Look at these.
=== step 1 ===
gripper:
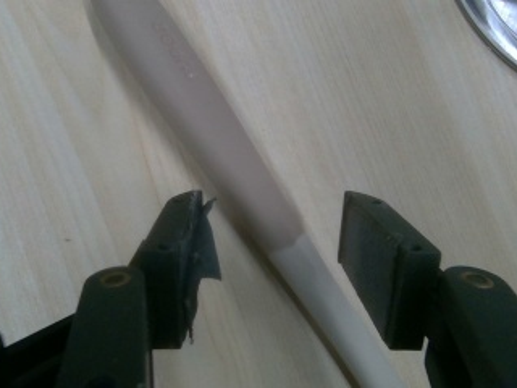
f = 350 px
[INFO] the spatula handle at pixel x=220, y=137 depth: 125 mm
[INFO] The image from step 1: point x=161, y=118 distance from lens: 127 mm
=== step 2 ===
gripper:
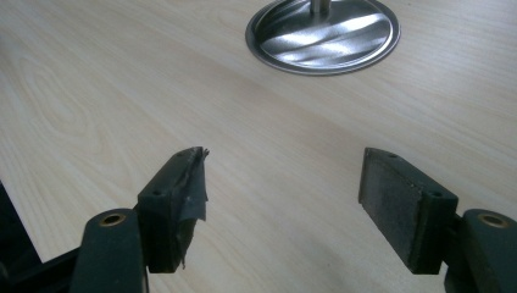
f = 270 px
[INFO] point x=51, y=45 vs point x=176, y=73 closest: Point x=176, y=73
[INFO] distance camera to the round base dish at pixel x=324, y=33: 244 mm
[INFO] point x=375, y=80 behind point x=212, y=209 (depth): 46 mm
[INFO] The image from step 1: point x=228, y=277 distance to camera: 126 mm
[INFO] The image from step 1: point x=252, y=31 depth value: 135 mm
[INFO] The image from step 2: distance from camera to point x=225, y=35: 275 mm
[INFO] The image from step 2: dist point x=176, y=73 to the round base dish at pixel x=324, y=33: 142 mm
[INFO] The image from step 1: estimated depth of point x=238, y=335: 125 mm
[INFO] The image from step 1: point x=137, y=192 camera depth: 123 mm
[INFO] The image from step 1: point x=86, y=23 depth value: 125 mm
